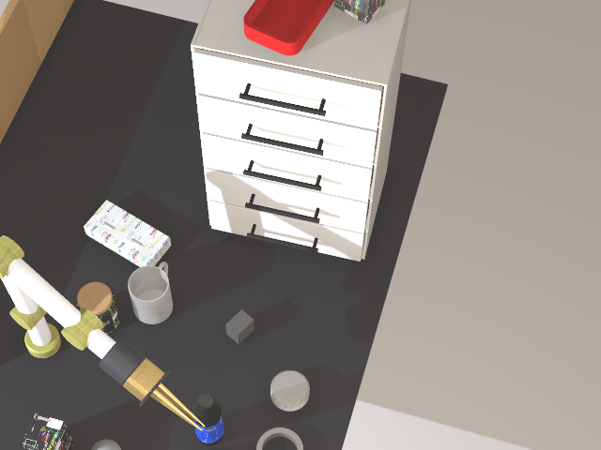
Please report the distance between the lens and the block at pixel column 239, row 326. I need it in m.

The block at pixel column 239, row 326 sits about 2.59 m away.

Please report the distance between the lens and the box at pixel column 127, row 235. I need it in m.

The box at pixel column 127, row 235 sits about 2.71 m away.

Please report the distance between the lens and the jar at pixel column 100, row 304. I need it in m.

The jar at pixel column 100, row 304 sits about 2.54 m away.

